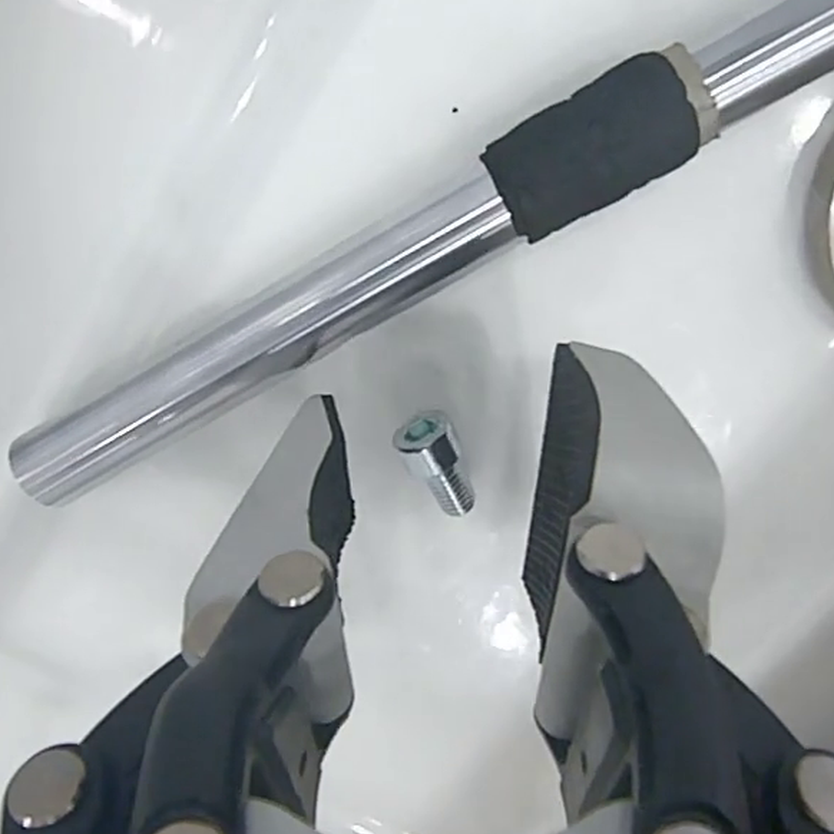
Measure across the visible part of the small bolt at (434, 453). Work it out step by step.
True size ≈ 2.5 cm
Endpoints: (412, 418), (470, 510)
Apparent size = sqrt((470 - 412)^2 + (510 - 418)^2) = 109 px
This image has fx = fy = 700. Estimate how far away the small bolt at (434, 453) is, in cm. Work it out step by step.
Depth = focal length * true size / apparent size = 700 * 2.5 / 109 = 16.1 cm
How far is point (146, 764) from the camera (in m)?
0.07
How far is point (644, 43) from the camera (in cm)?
13.0
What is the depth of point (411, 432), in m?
0.15
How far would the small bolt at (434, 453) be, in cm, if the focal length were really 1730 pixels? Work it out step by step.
Depth = focal length * true size / apparent size = 1730 * 2.5 / 109 = 39.7 cm
